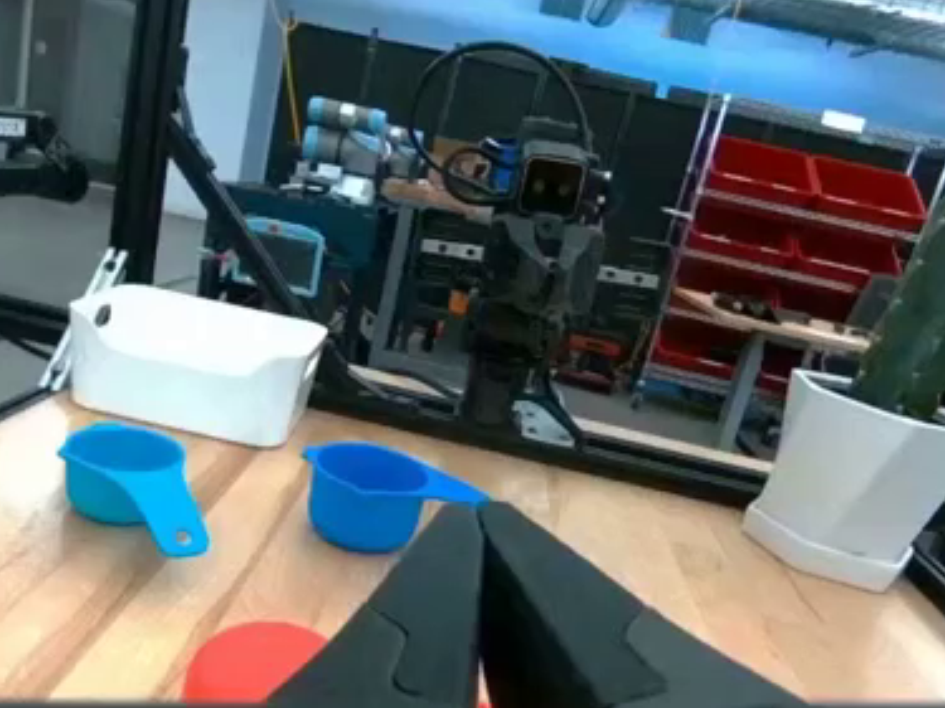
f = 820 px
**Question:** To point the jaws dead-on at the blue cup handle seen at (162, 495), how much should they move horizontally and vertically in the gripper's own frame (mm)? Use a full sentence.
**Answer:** To center the blue cup handle seen at (162, 495) on the tool axis, the gripper moves 139 millimeters left and 154 millimeters down.

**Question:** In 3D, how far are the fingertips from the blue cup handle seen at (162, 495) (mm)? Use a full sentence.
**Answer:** The separation between the fingertips and the blue cup handle seen at (162, 495) measures 369 millimeters.

